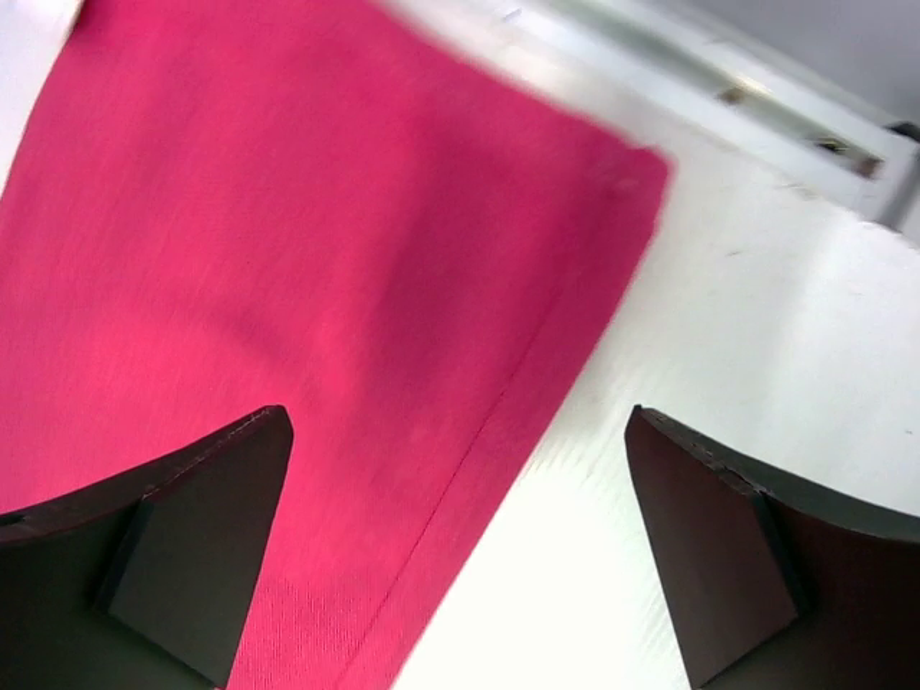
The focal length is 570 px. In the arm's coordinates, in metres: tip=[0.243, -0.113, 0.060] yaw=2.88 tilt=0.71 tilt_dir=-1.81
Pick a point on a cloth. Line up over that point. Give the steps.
Cloth: at (273, 201)
Where the gripper would land: (460, 375)
Gap right in the picture ≈ -0.067 m
Gap up in the picture ≈ 0.064 m
Picture right, in the arm's axes = (cos(yaw), sin(yaw)) = (cos(2.88), sin(2.88)) = (-0.966, 0.259)
Picture up, in the arm's axes = (-sin(yaw), cos(yaw)) = (-0.259, -0.966)
Move = gap right × picture right + gap up × picture up = -0.067 × (-0.966, 0.259) + 0.064 × (-0.259, -0.966) = (0.048, -0.079) m
New position = tip + move = (0.243, -0.113) + (0.048, -0.079) = (0.291, -0.192) m
Distance to move = √(0.048² + (-0.079)²) = 0.092 m
Already lined up (within 0.02 m)? 0.092 ≥ 0.02, so no
